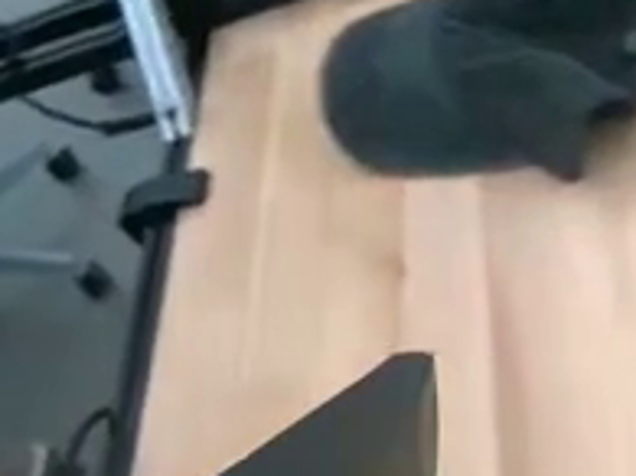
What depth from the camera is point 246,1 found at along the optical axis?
2.593 ft

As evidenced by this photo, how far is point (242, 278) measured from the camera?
0.623 metres

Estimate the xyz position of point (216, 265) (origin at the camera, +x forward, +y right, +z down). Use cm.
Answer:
(63.8, -5.4, 1.6)

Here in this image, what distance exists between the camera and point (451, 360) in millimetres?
515

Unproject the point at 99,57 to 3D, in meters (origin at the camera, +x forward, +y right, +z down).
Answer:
(0.833, -0.155, -0.134)

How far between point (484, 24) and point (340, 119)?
4.10 inches

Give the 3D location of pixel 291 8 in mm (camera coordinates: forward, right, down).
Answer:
(777, -15, -165)

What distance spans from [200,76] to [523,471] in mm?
414

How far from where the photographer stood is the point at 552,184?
1.817 feet

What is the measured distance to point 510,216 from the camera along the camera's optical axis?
0.553m

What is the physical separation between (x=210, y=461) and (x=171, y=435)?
34 mm

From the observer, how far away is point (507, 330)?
509 millimetres

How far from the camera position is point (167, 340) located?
0.619 meters

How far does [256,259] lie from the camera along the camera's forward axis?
0.627m

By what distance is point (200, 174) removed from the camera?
0.691 metres
